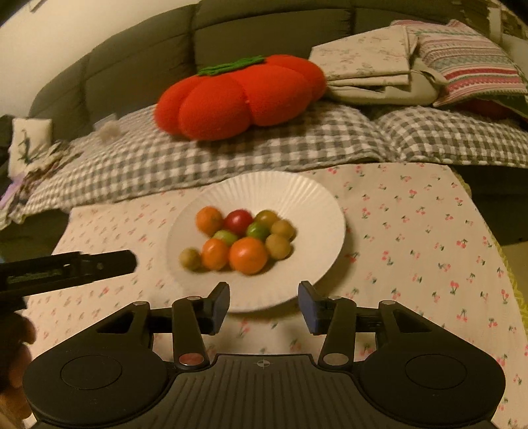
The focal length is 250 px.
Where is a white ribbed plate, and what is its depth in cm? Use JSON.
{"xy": [261, 188], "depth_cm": 34.5}
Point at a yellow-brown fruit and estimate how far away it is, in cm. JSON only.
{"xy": [190, 259], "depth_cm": 25.5}
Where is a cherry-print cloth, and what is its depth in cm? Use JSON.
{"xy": [412, 231], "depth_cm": 27.5}
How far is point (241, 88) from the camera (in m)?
0.361
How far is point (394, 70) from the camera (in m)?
0.391
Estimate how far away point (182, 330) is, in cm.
7.1
